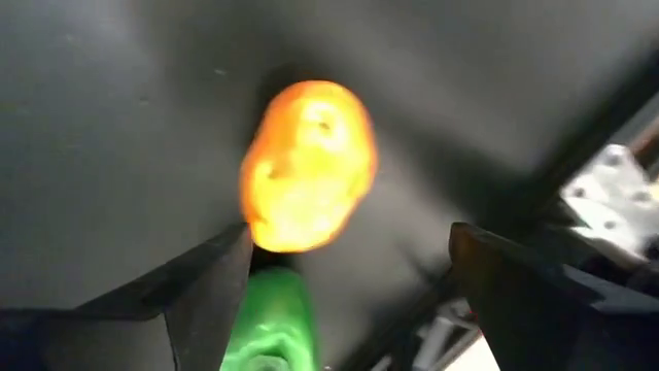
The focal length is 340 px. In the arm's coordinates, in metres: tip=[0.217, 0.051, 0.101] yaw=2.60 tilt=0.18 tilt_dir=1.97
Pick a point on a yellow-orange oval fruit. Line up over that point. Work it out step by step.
Yellow-orange oval fruit: at (310, 163)
Where the gripper would land: (331, 164)
Offset right in the picture ≈ -0.010 m
Offset up in the picture ≈ 0.000 m
Picture right, in the arm's axes = (cos(yaw), sin(yaw)) = (cos(2.60), sin(2.60)) = (-0.857, 0.516)
Picture up, in the arm's axes = (-sin(yaw), cos(yaw)) = (-0.516, -0.857)
Move = offset right × picture right + offset up × picture up = -0.010 × (-0.857, 0.516) + 0.000 × (-0.516, -0.857) = (0.009, -0.005) m
Goal = tip + move = (0.217, 0.051) + (0.009, -0.005) = (0.226, 0.046) m
Distance to move = √(0.009² + (-0.005)²) = 0.010 m
Lined up already (within 0.02 m)? 0.010 < 0.02, so yes
